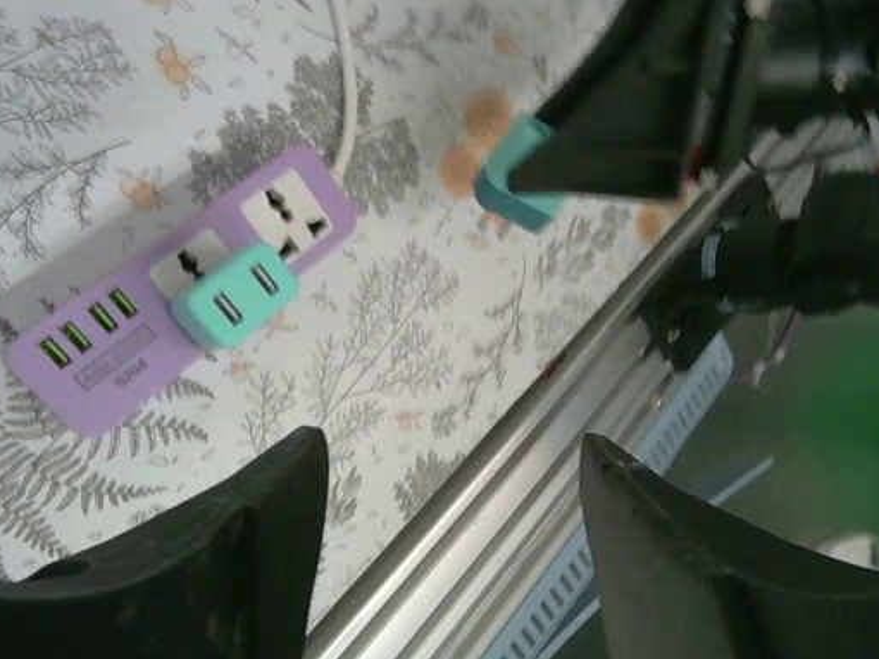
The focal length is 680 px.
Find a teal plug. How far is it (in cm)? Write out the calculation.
Pixel: (243, 292)
Edge pixels: (190, 334), (281, 260)
Span in the image = √((281 - 190)² + (334 - 260)²) = 117 px
True span ≈ 4.5 cm
Distance = focal length · true span / span in the image = 680 · 4.5 / 117 = 26.2 cm
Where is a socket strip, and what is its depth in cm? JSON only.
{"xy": [114, 347], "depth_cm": 26.9}
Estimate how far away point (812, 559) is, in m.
0.079
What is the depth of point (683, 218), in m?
0.531
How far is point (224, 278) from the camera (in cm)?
24.9
